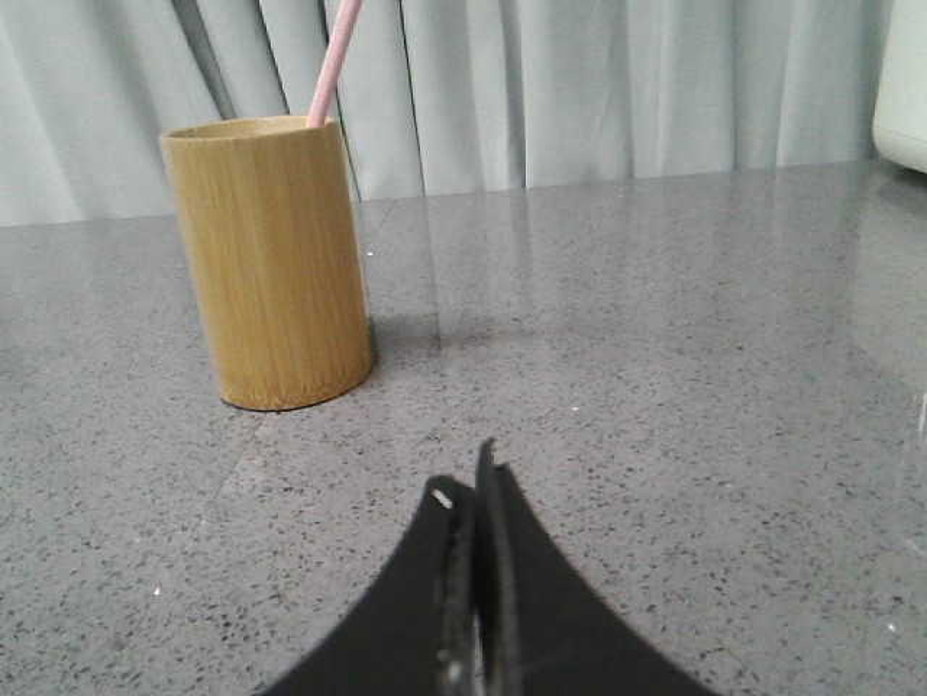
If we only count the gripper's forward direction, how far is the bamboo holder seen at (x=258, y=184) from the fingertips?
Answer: About 21.0 centimetres
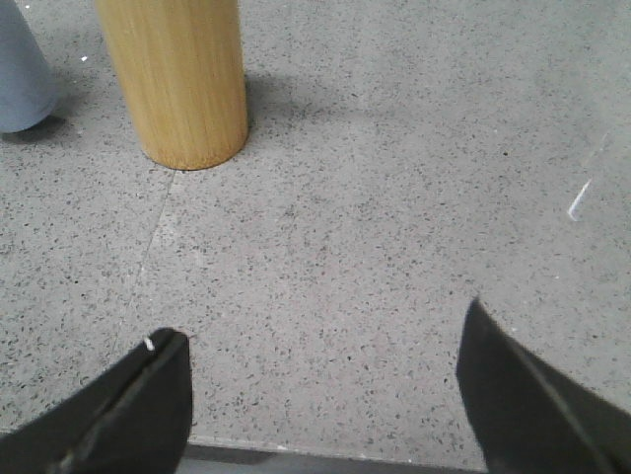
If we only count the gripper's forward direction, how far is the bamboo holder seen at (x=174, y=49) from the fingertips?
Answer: About 18.7 centimetres
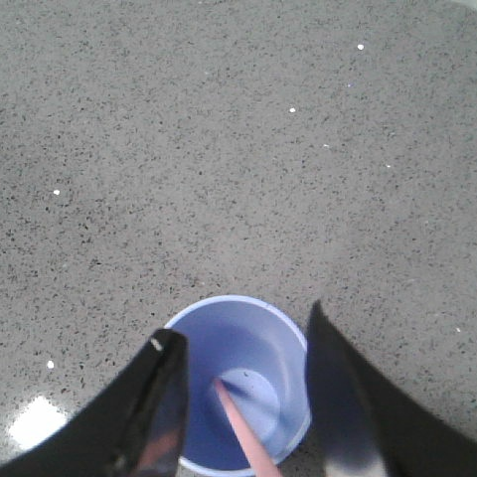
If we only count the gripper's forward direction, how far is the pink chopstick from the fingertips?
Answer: About 2.1 centimetres
